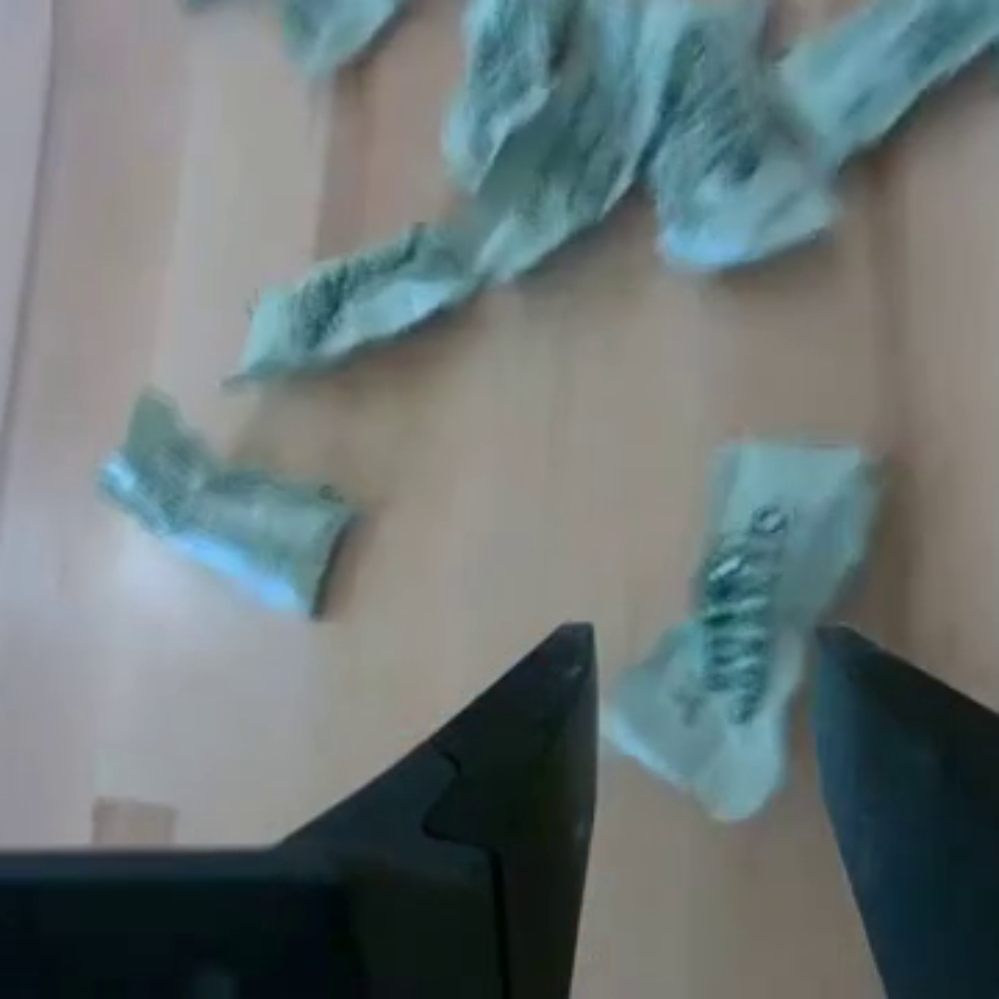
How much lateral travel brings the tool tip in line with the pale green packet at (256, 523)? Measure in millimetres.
81 millimetres left
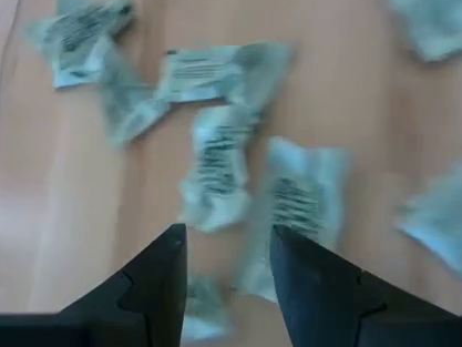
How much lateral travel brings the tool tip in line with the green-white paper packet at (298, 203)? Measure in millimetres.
26 millimetres right
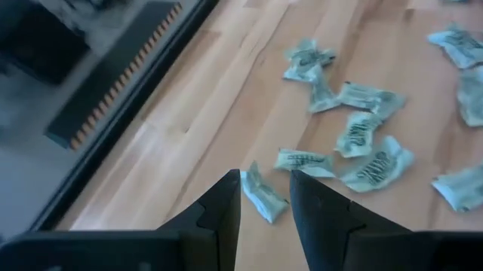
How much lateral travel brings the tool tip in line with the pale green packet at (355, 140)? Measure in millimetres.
88 millimetres right
